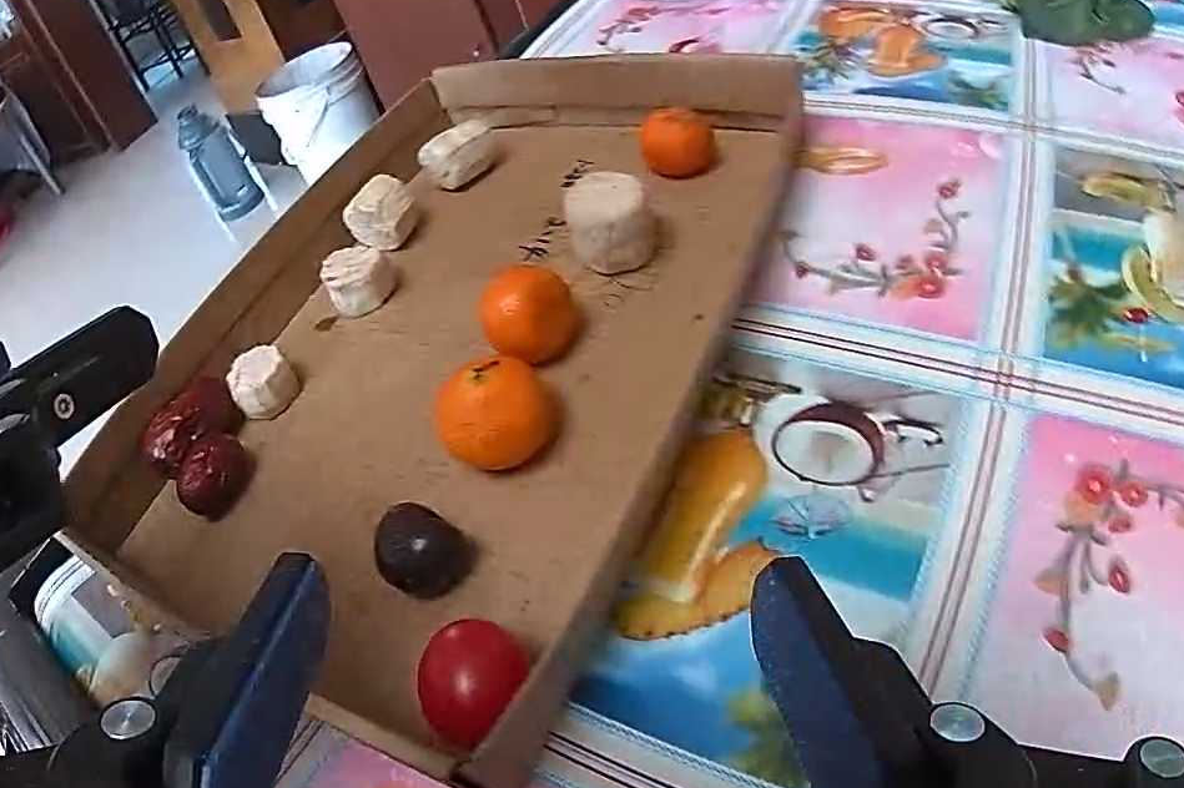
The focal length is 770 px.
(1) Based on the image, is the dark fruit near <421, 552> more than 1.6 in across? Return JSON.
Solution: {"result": false}
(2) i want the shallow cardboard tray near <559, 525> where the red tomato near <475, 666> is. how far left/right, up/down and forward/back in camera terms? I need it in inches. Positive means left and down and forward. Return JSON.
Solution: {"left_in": 0.8, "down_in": 0.9, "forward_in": -2.1}
